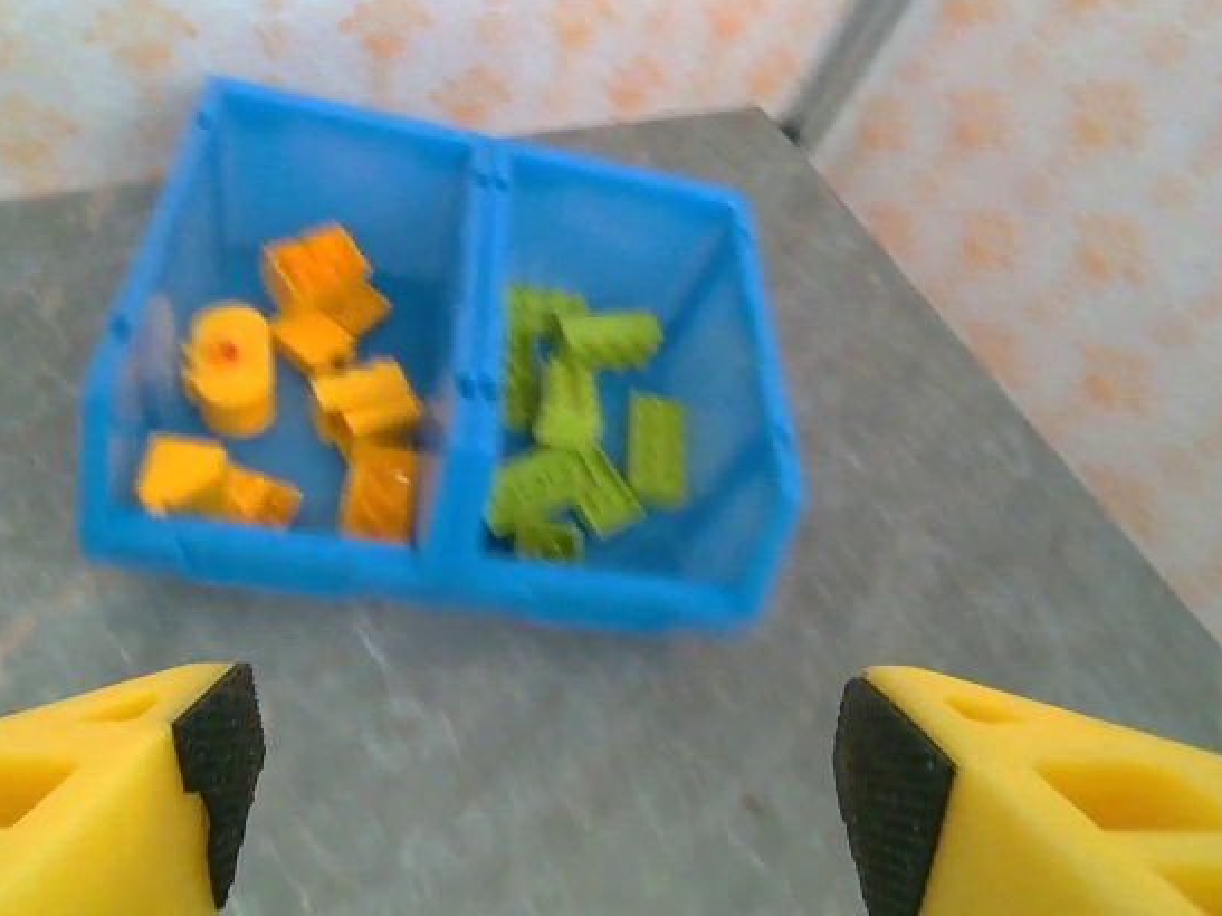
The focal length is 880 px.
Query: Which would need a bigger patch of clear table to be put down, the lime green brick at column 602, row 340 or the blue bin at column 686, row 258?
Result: the blue bin
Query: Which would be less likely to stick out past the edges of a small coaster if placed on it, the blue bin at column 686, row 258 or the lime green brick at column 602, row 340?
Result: the lime green brick
